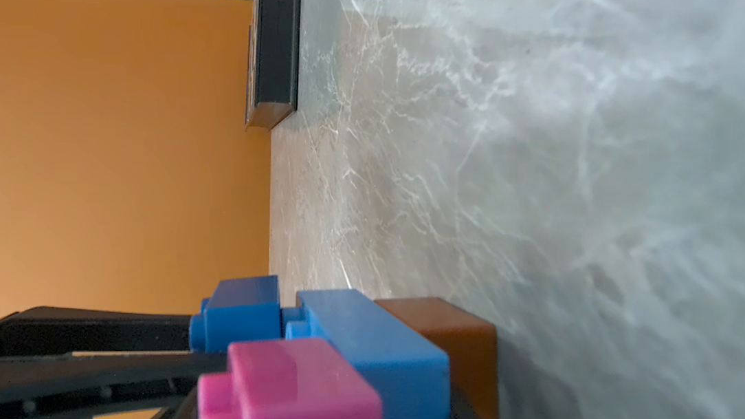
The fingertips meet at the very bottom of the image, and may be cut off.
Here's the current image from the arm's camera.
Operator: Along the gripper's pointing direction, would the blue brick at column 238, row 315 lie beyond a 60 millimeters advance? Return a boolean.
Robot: false
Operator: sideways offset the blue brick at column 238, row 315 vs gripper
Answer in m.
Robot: It comes to 0.025 meters left.
